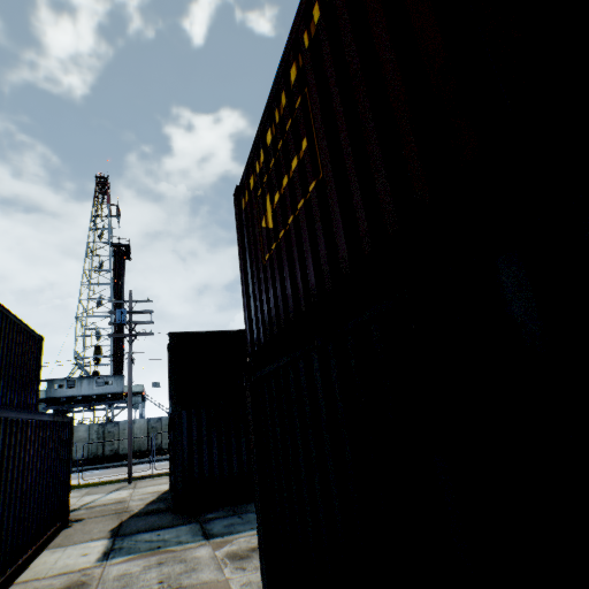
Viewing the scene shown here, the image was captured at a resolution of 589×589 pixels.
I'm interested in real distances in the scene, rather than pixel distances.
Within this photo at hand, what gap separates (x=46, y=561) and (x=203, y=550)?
3331 millimetres

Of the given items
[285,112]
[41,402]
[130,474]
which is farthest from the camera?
[41,402]

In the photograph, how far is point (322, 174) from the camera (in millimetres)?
3165

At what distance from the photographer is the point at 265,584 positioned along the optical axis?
4.14 m

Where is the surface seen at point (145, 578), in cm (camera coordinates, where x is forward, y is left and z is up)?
(595, 253, -476)

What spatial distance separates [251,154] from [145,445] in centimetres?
3357

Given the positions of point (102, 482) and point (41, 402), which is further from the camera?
point (41, 402)

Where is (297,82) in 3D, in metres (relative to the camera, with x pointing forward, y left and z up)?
(3.62, -0.01, 2.07)

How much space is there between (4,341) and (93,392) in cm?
2940

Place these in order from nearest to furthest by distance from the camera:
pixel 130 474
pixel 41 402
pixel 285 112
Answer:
pixel 285 112, pixel 130 474, pixel 41 402

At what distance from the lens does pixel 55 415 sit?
9.14 m

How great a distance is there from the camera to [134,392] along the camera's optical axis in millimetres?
37393

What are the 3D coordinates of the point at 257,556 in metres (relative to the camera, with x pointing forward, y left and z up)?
(6.53, 0.70, -4.70)

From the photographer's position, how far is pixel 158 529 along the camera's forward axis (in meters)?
8.76

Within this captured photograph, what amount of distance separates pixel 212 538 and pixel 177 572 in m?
1.71

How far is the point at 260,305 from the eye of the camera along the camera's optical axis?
4.93 metres

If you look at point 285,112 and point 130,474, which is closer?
point 285,112

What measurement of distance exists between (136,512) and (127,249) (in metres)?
41.7

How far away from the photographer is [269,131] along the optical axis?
4466 millimetres

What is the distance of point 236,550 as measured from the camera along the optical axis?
6905 mm

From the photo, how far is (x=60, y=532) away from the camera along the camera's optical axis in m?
9.27

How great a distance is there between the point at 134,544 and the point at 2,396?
5.44m
